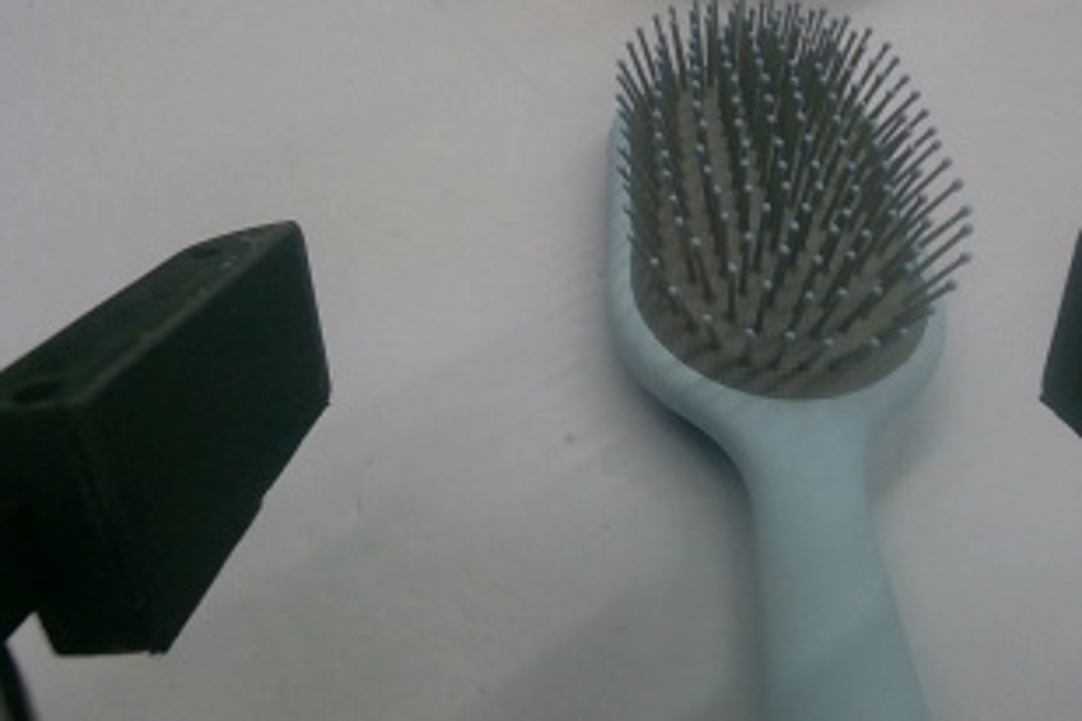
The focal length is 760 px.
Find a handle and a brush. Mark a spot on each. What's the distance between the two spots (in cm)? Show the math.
Handle: at (835, 656), depth ≈ 11.2 cm
Brush: at (803, 362), depth ≈ 13.9 cm
Difference across the image ≈ 4.1 cm
Depth difference = 13.9 - 11.2 = 2.7 cm
Distance = √(difference across the image² + depth difference²) = √(4.1² + 2.7²) = 4.9 cm
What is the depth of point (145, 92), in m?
0.224
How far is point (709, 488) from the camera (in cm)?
14.9
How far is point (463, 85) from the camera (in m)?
0.231
